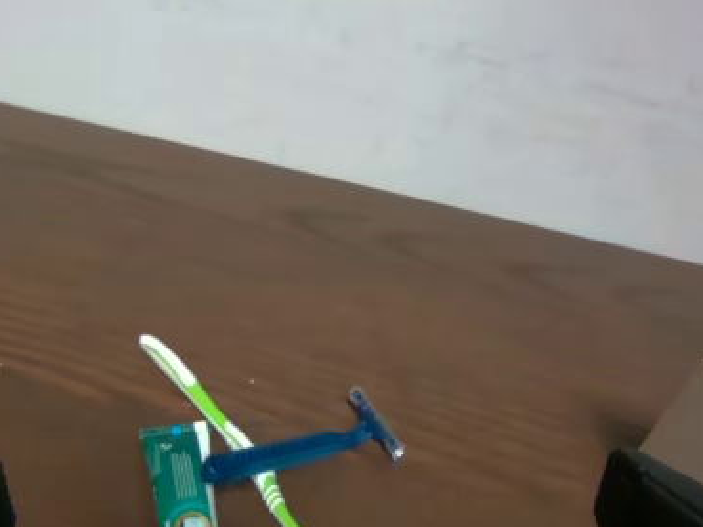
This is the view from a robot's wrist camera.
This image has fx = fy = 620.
Q1. Does point [39, 413] lie farther from the camera than point [467, 262]?
A1. no

Q2. between point [526, 526] and point [119, 514] which is further from camera
A2. point [526, 526]

Q3. Tell me which of point [306, 0] and point [617, 205] sits nearer to the lens.
A3. point [306, 0]

Q4. What's the depth of point [463, 2] in this frame?
A4. 53.3 cm

Q5. Not the pixel distance, the real one: how far is point [39, 413] from point [467, 262]?
A5. 36.1 cm

